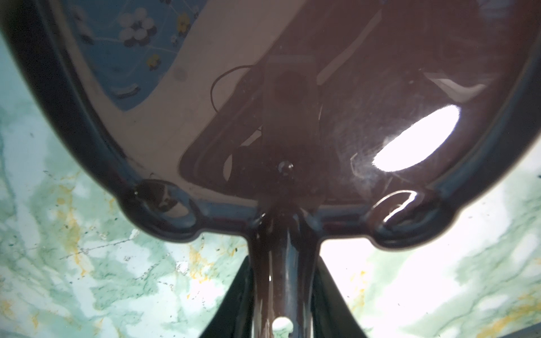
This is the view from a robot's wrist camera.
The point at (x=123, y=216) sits 111 mm from the camera.
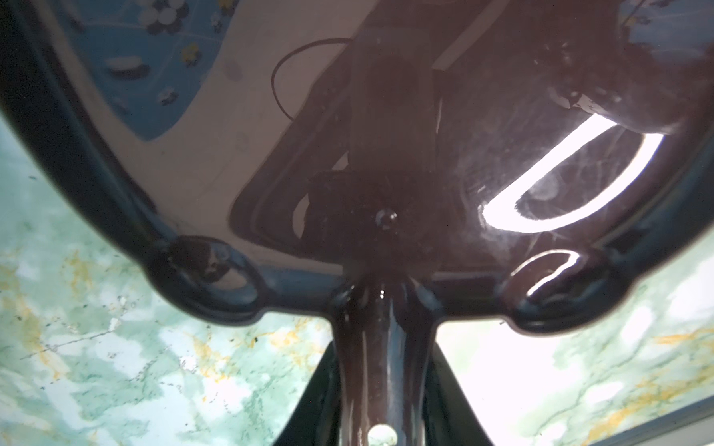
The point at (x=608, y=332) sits 107 mm from the camera.
